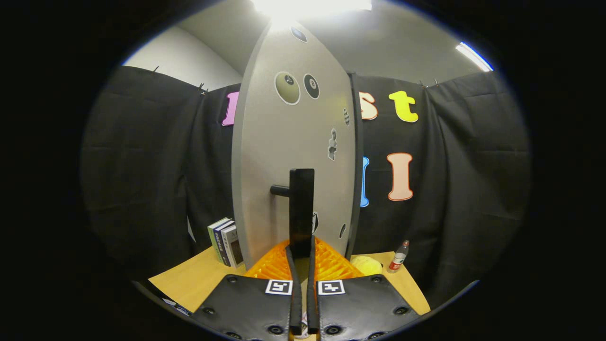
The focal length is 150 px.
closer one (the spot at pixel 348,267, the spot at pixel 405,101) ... the spot at pixel 348,267
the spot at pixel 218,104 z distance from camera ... 34.1 inches
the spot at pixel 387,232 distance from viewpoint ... 29.6 inches
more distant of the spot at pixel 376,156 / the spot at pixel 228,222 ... the spot at pixel 376,156
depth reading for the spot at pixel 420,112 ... 27.3 inches
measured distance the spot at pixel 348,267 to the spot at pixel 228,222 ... 27.2 inches
